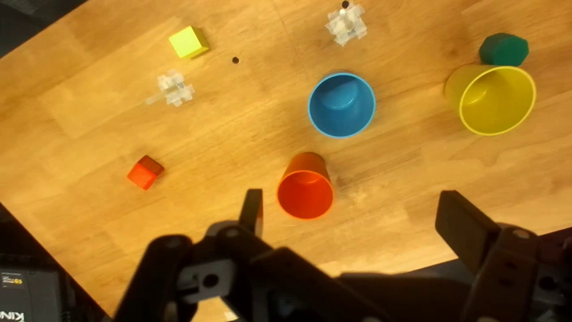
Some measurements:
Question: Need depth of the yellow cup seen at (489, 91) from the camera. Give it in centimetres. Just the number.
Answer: 42.8

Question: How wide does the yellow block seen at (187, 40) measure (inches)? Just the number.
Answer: 1.6

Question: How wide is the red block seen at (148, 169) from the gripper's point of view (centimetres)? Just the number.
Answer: 3.6

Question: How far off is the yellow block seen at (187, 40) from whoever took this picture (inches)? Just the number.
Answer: 16.4

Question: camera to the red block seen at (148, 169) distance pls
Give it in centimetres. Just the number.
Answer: 50.8

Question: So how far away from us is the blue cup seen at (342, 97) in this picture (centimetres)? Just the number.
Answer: 45.5

